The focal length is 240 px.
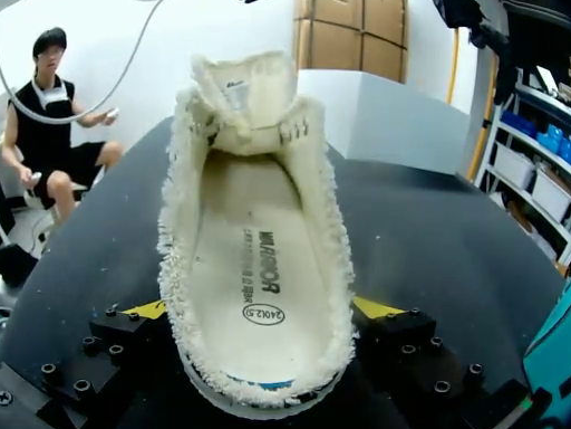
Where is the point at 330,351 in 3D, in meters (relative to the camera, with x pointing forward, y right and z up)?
(0.071, 0.017, -0.047)

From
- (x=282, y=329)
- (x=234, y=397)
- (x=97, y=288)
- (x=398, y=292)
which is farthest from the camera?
(x=398, y=292)

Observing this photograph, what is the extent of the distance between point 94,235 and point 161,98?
146.7 cm

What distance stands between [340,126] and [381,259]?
0.273 m

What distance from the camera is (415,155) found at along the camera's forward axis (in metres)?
0.379

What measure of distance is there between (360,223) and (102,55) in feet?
5.909

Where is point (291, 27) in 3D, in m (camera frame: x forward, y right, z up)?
(1.148, 0.069, 1.176)

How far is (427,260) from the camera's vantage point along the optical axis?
0.176 meters

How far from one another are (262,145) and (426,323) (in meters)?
0.136

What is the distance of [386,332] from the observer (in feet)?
0.232

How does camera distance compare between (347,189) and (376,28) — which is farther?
(376,28)

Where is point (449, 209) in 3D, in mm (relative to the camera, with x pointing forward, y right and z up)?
(270, 229, 7)

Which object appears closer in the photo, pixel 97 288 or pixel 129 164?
pixel 97 288

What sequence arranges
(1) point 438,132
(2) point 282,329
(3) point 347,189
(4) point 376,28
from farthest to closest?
(4) point 376,28, (1) point 438,132, (3) point 347,189, (2) point 282,329

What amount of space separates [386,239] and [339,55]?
1435 millimetres

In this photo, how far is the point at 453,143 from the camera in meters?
0.379

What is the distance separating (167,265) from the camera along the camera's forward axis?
0.074 m

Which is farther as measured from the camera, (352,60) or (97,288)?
(352,60)

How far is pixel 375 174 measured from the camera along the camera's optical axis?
323 millimetres

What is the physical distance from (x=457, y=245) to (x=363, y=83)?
250 mm

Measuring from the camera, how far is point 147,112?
1.253 meters

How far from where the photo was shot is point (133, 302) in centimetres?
10.9

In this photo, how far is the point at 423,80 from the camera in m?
1.255
